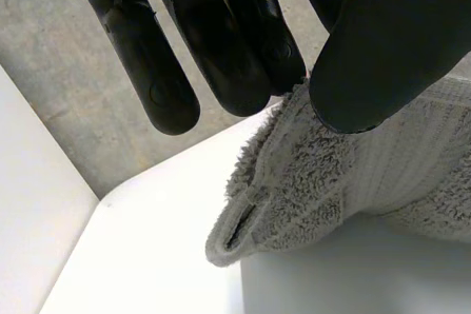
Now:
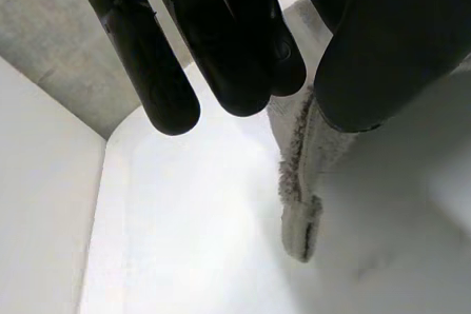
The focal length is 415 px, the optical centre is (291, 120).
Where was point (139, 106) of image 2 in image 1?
[146, 170]
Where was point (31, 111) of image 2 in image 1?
[24, 151]
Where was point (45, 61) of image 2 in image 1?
[61, 100]
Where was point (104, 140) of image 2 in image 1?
[97, 199]
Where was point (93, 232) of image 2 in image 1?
out of view
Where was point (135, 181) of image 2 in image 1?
[108, 267]
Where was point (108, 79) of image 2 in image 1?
[120, 133]
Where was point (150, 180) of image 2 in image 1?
[124, 273]
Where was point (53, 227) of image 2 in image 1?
out of view
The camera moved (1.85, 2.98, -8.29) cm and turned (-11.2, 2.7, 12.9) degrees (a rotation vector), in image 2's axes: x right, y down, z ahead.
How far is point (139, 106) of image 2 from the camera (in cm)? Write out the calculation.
Match in image 1: (146, 170)
Lens distortion: small
Without the rotation = (146, 170) rotated by (11.2, -2.7, -12.9) degrees = (132, 123)
Parallax in y = 123 - 106 = 17 px
Pixels from centre = 123 - 120 = 3 px
Depth = (focal length * move down - pixels from centre * move ahead) / parallax = (415 * 2.98 - 3 * (-8.29)) / 17 = (1236.7 - (-24.87)) / 17 = 1261.57 / 17 = 74.2 cm
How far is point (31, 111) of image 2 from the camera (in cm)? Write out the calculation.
Match in image 1: (24, 151)
Lens distortion: small
Without the rotation = (24, 151) rotated by (11.2, -2.7, -12.9) degrees = (3, 133)
Parallax in x = 3 - 31 = -28 px
Pixels from centre = 3 - 291 = -288 px
Depth = (focal length * move right - pixels from centre * move ahead) / parallax = (415 * 1.85 - (-288) * (-8.29)) / (-28) = (767.75 - 2387.52) / (-28) = -1619.77 / (-28) = 57.8 cm
